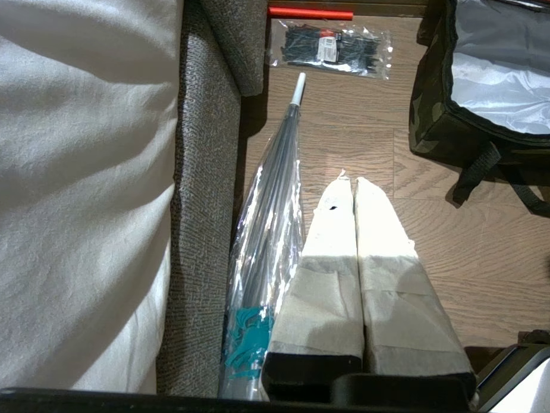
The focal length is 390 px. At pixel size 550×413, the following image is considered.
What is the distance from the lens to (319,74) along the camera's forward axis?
73.8 centimetres

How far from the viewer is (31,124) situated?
189mm

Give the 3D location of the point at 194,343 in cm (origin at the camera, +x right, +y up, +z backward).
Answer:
(-8.2, -14.2, -40.5)

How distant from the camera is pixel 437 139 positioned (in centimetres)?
59.9

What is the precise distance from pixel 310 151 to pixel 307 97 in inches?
4.26

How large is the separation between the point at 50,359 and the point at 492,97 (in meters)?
0.759

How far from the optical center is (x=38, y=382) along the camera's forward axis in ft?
0.634

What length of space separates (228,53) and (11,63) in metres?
0.334

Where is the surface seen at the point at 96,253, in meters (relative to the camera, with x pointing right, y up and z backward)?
(-0.105, -0.028, -0.240)

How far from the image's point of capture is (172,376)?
0.354 metres

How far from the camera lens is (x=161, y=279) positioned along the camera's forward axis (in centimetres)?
32.1

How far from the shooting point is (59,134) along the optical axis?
0.208m

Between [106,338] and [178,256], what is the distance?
0.122 m

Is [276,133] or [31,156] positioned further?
[276,133]

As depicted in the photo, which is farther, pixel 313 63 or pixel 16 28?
pixel 313 63

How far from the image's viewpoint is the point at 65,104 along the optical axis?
0.211 metres

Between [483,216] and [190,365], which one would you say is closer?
[190,365]
